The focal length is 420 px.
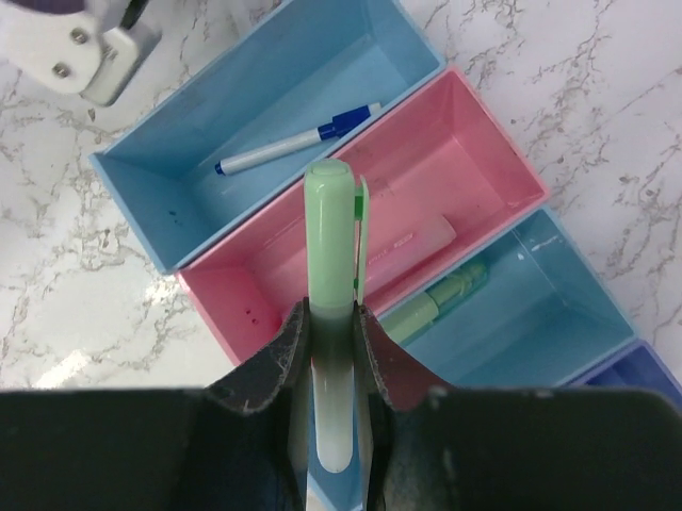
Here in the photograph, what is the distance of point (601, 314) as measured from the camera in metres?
0.203

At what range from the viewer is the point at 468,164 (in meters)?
0.253

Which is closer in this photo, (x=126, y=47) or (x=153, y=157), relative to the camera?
(x=126, y=47)

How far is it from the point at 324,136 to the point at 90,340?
0.726 feet

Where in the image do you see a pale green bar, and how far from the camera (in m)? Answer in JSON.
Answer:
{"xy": [328, 228], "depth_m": 0.117}

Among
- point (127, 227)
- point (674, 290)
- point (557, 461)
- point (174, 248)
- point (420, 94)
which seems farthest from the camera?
point (127, 227)

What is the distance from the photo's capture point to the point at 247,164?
10.44 inches

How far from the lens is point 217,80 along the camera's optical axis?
0.704ft

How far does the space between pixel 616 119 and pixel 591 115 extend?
1.4 cm

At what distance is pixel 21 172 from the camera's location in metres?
0.300

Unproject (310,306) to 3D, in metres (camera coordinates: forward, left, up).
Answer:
(0.132, 0.009, -0.016)

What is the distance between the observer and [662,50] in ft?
0.790

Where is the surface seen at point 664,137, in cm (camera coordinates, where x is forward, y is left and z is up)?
(24.3, -19.2, 7.0)

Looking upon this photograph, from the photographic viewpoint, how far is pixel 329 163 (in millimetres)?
120

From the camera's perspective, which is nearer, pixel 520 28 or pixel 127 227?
pixel 520 28

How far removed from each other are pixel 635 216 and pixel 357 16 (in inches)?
7.97

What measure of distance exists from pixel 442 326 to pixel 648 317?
12.2 cm

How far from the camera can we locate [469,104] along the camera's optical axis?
0.644ft
